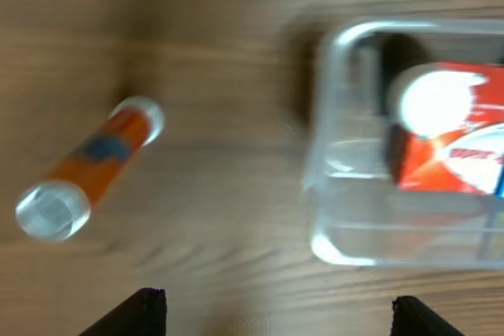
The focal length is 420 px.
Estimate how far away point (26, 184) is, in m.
0.318
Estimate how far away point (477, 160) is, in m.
0.282
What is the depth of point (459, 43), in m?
0.286
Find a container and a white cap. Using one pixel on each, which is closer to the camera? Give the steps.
Container: at (383, 225), depth ~ 26.4 cm
White cap: at (54, 206), depth ~ 17.5 cm
Compare the depths: 17.5 < 26.4
Closer to the camera: white cap
